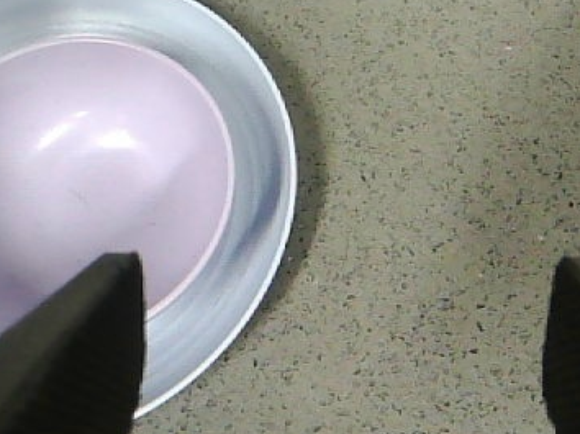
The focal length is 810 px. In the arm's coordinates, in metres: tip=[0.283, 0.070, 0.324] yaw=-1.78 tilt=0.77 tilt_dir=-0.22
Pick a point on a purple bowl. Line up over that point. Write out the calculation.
Purple bowl: pixel (84, 149)
Where the gripper would land: (329, 408)
Offset right in the image ≈ -0.118 m
Offset up in the image ≈ 0.112 m
Image right, in the arm's axes = (cos(yaw), sin(yaw)) = (cos(-1.78), sin(-1.78)) = (-0.208, -0.978)
Image up, in the arm's axes = (-sin(yaw), cos(yaw)) = (0.978, -0.208)
Move = offset right · image right + offset up · image up = -0.118 · (-0.208, -0.978) + 0.112 · (0.978, -0.208) = (0.134, 0.092) m
New position = tip + move = (0.283, 0.070) + (0.134, 0.092) = (0.417, 0.162) m
Distance to move = √(0.134² + 0.092²) = 0.163 m
Already lined up (within 0.02 m)? 0.163 ≥ 0.02, so no
